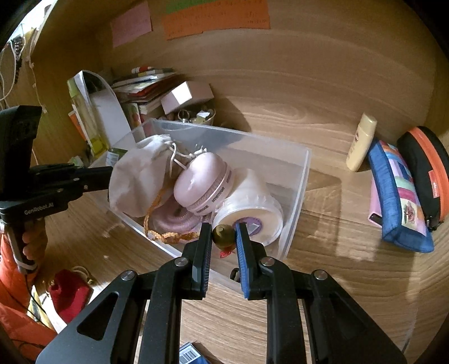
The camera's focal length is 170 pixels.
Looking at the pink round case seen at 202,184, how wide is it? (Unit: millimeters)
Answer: approximately 44 millimeters
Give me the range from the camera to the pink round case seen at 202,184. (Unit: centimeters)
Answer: approximately 14.6 centimeters
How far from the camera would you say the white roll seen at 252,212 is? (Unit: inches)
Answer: approximately 5.6 inches
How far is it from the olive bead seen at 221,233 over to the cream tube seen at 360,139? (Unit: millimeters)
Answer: approximately 253 millimeters
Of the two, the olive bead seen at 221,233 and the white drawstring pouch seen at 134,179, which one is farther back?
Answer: the white drawstring pouch
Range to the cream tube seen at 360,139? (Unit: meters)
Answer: approximately 0.198 meters
